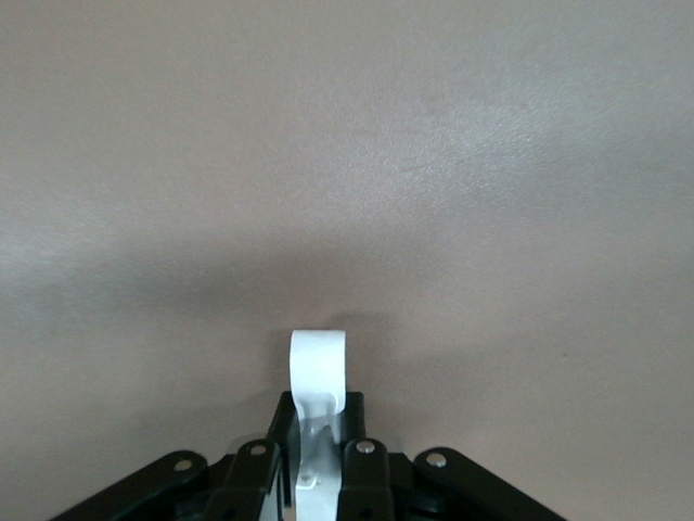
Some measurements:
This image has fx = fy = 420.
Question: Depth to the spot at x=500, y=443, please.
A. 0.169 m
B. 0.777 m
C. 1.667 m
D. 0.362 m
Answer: A. 0.169 m

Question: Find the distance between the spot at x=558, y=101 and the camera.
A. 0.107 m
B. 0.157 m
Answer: B. 0.157 m

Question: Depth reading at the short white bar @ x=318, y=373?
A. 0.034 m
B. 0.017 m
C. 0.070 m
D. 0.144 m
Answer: D. 0.144 m

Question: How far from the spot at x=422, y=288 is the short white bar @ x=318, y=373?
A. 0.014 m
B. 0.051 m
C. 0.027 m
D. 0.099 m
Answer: B. 0.051 m

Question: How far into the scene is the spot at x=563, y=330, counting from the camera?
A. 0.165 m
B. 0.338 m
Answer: A. 0.165 m

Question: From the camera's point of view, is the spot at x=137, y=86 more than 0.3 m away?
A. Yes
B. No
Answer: B. No

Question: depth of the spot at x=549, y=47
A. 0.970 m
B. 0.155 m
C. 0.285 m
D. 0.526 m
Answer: B. 0.155 m

